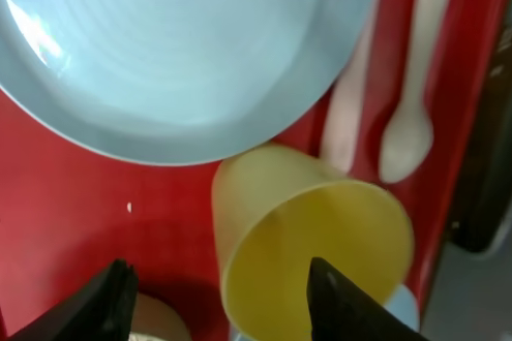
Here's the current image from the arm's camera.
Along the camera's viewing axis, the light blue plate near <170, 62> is 17 centimetres out.
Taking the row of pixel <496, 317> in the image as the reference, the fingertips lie above it.
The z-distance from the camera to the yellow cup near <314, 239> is 16 centimetres.
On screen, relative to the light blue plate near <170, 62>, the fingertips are lower.
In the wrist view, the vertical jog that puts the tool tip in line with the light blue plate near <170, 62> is 4 centimetres up.
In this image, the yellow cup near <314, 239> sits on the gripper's right.
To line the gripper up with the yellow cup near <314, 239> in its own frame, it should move 5 centimetres right and 4 centimetres down.
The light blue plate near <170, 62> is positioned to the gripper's left.
